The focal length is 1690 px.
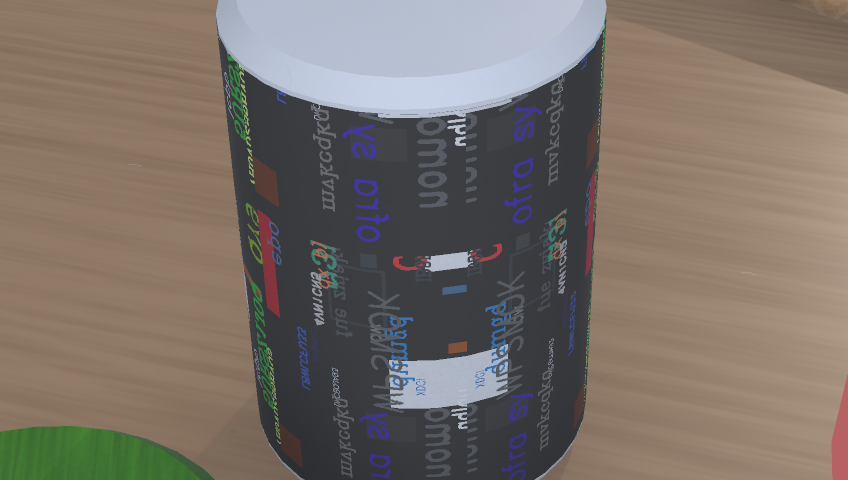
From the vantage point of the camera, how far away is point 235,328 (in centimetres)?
41.0

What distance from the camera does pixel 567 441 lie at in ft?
1.205

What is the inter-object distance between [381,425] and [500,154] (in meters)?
0.068

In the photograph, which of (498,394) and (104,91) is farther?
(104,91)

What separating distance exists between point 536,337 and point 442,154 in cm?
5.4

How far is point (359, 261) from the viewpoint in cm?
31.5

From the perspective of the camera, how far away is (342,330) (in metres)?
0.328

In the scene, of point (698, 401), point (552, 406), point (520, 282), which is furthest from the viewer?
point (698, 401)

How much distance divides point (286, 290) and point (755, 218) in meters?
0.158

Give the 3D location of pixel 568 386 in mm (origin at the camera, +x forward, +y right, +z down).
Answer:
(356, 30, 31)

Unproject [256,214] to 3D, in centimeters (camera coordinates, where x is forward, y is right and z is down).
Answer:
(32.7, -3.2, -0.5)

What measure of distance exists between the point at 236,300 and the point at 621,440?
0.340 ft

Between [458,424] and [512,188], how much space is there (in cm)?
5.7

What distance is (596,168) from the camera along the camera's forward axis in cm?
33.5

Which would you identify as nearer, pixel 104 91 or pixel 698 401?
pixel 698 401

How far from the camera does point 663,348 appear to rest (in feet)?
1.317

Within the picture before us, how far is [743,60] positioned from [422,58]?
22.5 centimetres

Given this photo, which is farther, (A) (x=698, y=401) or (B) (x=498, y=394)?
(A) (x=698, y=401)

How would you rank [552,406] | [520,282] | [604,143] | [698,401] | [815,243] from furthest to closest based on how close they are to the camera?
1. [604,143]
2. [815,243]
3. [698,401]
4. [552,406]
5. [520,282]

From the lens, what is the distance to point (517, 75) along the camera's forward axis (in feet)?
0.976

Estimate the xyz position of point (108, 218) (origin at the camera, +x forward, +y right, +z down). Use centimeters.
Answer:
(44.6, -8.3, -0.6)

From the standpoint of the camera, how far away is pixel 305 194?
31.1cm

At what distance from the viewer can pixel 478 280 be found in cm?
31.9
